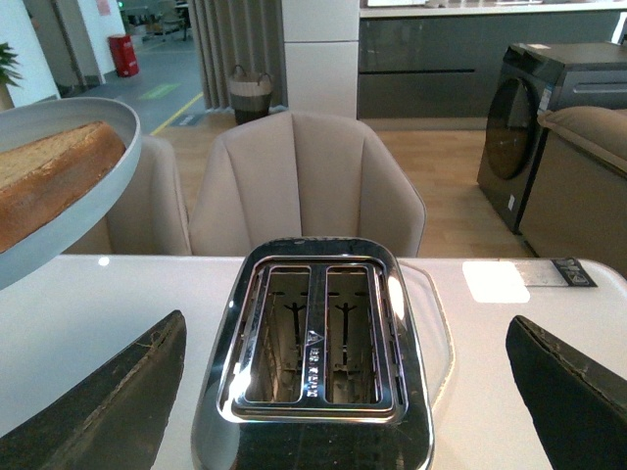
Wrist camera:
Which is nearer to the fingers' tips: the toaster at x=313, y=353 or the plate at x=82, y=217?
the plate

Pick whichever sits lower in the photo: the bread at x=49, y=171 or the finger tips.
the finger tips

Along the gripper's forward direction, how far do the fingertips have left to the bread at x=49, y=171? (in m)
about 0.086 m

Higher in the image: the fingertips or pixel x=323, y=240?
pixel x=323, y=240

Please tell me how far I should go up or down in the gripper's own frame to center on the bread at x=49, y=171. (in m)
up 0.010 m

